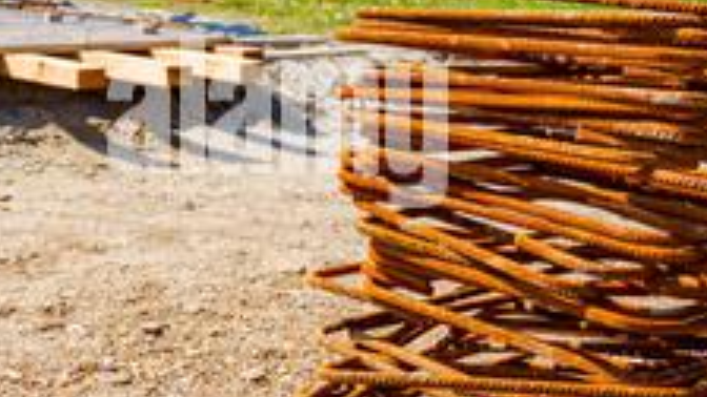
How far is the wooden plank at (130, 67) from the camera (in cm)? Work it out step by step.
Opposite edges: (79, 59), (180, 73)
Real size ≈ 35.7 cm
Apparent size = √((180 − 79)² + (73 − 59)²) = 102 px
Focal length ≈ 1500 px
Depth = focal length × real size ÷ apparent size = 1500 × 35.7 ÷ 102 = 525.0 cm
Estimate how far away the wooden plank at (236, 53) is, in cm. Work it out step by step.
Opposite edges: (209, 48), (264, 57)
Real size ≈ 20.9 cm
Apparent size = √((264 − 209)² + (57 − 48)²) = 56 px
Depth = focal length × real size ÷ apparent size = 1500 × 20.9 ÷ 56 = 559.8 cm
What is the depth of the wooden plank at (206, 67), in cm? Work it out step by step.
Opposite edges: (152, 54), (260, 73)
Real size ≈ 38.5 cm
Apparent size = √((260 − 152)² + (73 − 54)²) = 110 px
Depth = focal length × real size ÷ apparent size = 1500 × 38.5 ÷ 110 = 525.0 cm
